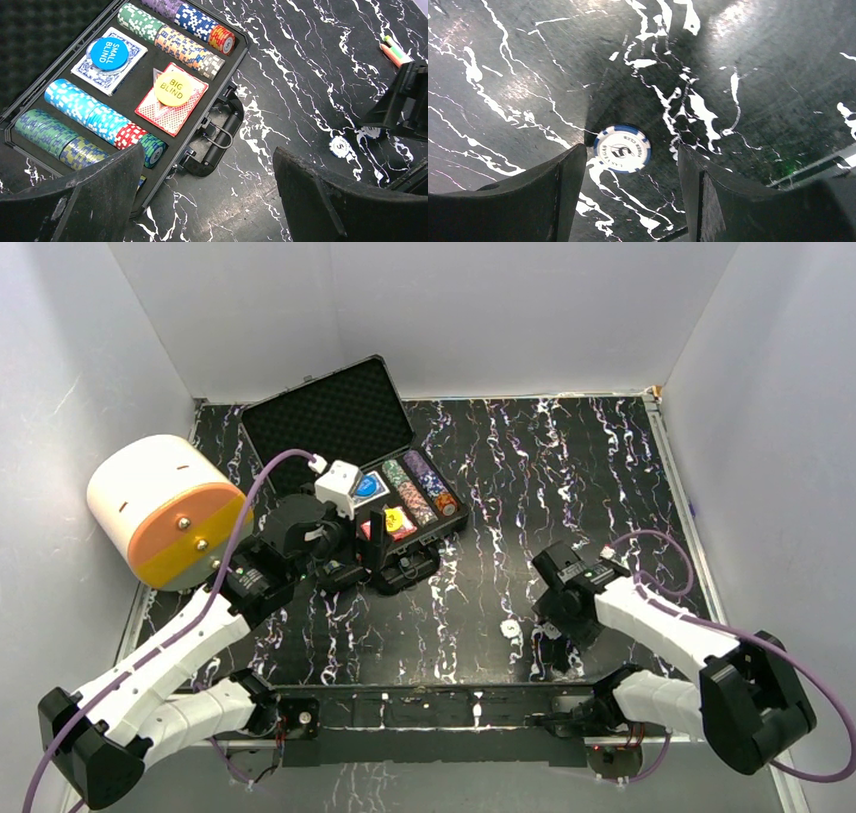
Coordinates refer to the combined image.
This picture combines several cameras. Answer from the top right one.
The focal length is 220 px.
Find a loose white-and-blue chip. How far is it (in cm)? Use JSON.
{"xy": [622, 150], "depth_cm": 15.4}
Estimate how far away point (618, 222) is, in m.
0.199
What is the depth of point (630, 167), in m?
0.160
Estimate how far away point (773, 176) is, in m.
0.162
